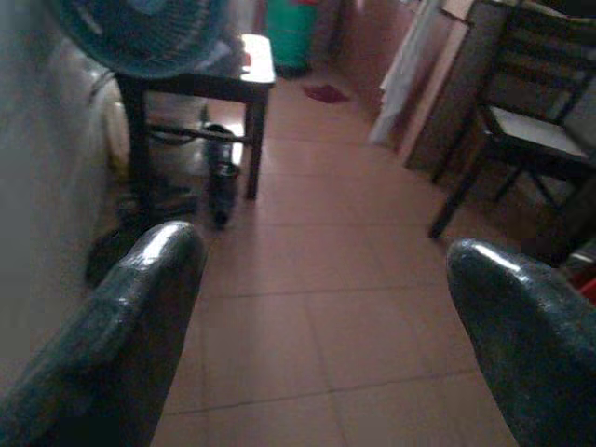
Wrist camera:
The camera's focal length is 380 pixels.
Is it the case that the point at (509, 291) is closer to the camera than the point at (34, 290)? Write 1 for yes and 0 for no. 1
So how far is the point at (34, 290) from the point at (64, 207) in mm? 209 mm
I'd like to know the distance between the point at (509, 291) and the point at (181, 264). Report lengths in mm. 70 mm
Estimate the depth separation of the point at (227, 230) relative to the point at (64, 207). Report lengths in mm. 401 mm
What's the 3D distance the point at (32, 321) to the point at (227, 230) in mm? 610 mm
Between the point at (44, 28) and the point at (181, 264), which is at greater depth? The point at (44, 28)
